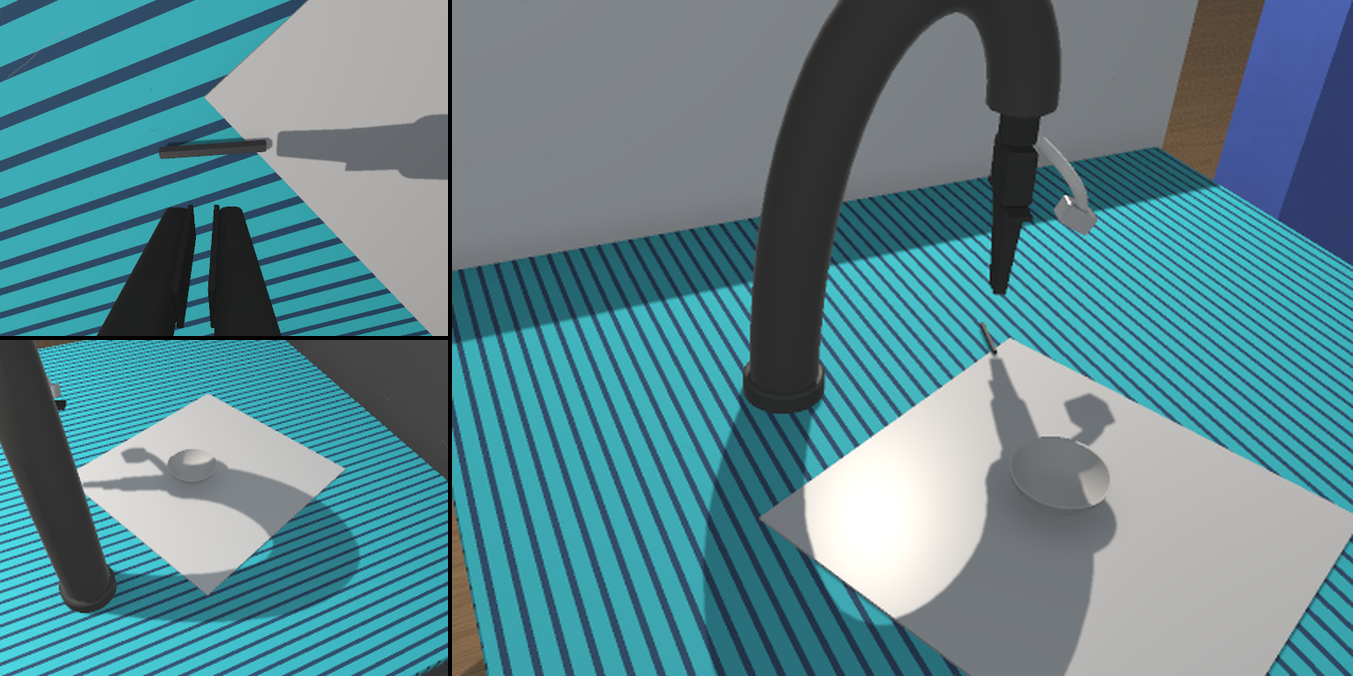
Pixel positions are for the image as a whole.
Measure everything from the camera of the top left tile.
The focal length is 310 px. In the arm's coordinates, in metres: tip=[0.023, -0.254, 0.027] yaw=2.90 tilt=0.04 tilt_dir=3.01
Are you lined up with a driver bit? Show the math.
Driver bit: at (213, 149)
Where the gripper would land: (208, 145)
Error right in the picture ≈ 0.003 m
Error up in the picture ≈ -0.001 m
Picture right, in the arm's axes = (cos(yaw), sin(yaw)) = (cos(2.90), sin(2.90)) = (-0.971, 0.239)
Picture up, in the arm's axes = (-sin(yaw), cos(yaw)) = (-0.239, -0.971)
Move = error right × picture right + error up × picture up = 0.003 × (-0.971, 0.239) + (-0.001) × (-0.239, -0.971) = (-0.003, 0.002) m
Target = tip + move = (0.023, -0.254) + (-0.003, 0.002) = (0.020, -0.252) m
Length of the move = √((-0.003)² + 0.002²) = 0.004 m
Lined up (within 0.02 m)? 0.004 < 0.02, so yes
